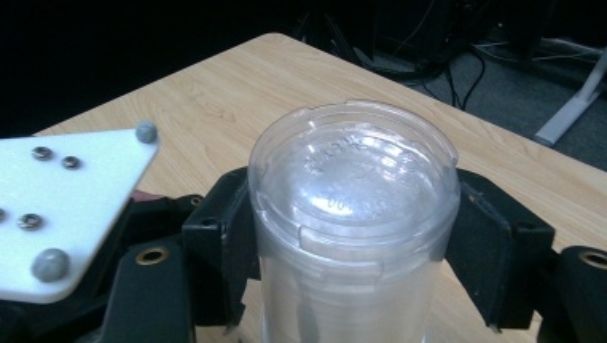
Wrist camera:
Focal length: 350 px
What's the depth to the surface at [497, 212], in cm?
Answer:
Roughly 7.2 centimetres.
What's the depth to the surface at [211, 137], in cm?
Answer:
Roughly 39.5 centimetres.
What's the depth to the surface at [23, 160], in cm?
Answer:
Roughly 10.1 centimetres.
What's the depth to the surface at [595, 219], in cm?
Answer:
Roughly 28.6 centimetres.
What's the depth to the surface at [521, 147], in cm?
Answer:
Roughly 35.5 centimetres.
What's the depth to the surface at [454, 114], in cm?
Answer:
Roughly 40.1 centimetres.
